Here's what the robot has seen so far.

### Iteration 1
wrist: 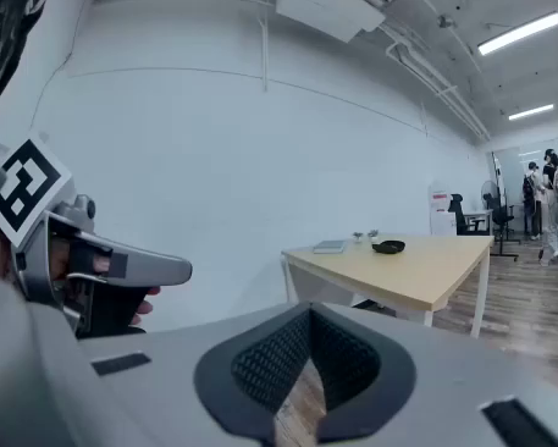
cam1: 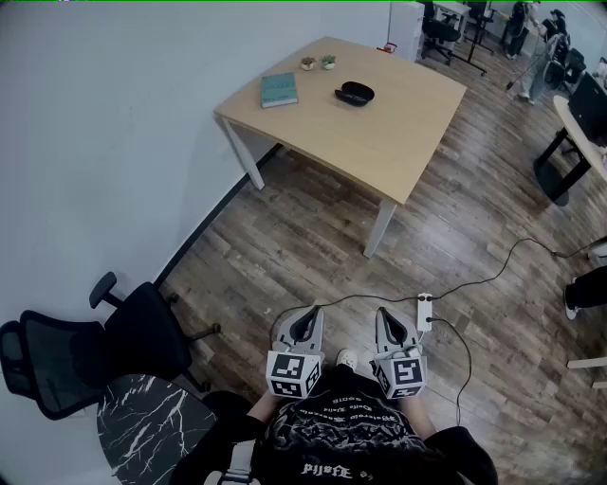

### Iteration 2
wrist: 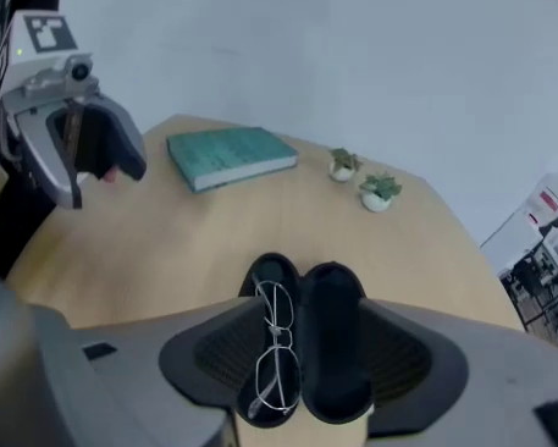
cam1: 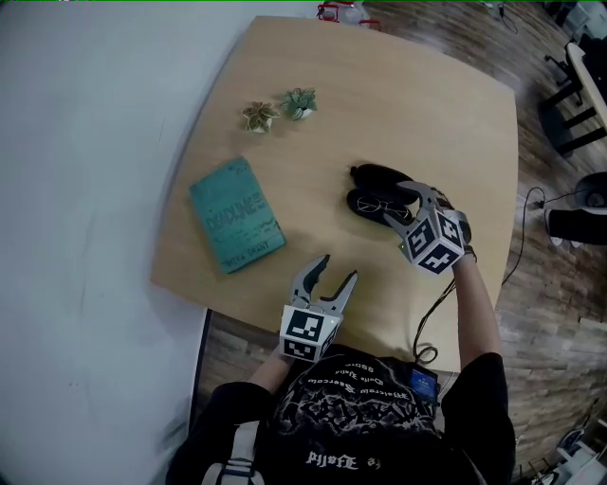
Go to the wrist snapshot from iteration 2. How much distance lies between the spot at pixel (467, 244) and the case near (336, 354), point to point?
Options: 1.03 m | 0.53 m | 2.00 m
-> 0.53 m

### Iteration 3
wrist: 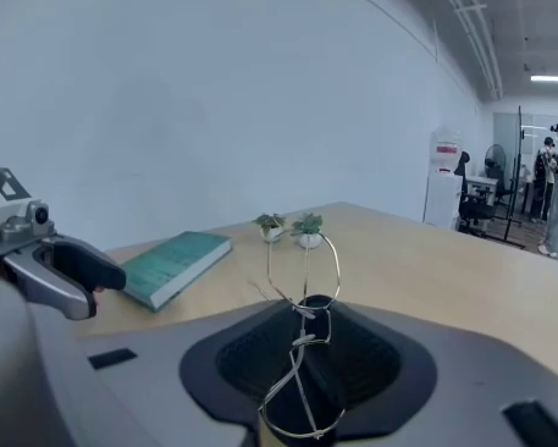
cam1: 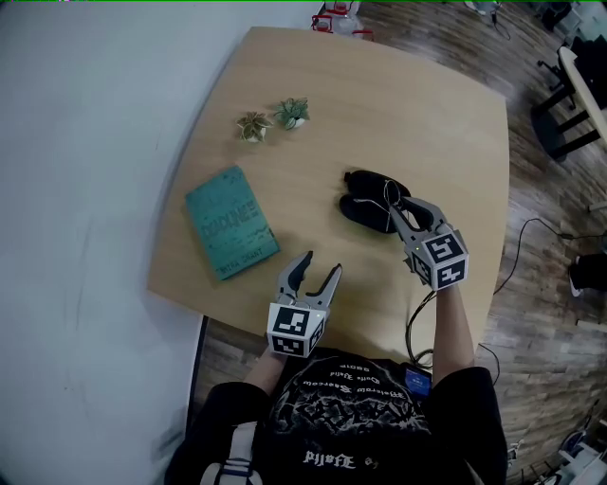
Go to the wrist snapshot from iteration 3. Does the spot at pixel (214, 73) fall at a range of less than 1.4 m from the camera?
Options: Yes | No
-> Yes
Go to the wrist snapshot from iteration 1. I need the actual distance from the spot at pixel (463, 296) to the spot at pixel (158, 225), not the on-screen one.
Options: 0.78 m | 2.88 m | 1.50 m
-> 2.88 m
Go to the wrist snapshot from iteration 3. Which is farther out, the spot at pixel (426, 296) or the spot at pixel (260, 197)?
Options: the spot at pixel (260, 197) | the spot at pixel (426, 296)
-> the spot at pixel (260, 197)
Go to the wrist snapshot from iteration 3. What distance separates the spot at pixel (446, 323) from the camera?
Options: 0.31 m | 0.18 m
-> 0.18 m
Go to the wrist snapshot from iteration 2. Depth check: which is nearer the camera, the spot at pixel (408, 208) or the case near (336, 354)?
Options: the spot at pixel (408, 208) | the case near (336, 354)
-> the case near (336, 354)
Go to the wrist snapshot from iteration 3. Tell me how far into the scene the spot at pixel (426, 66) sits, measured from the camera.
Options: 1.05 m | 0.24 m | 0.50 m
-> 1.05 m
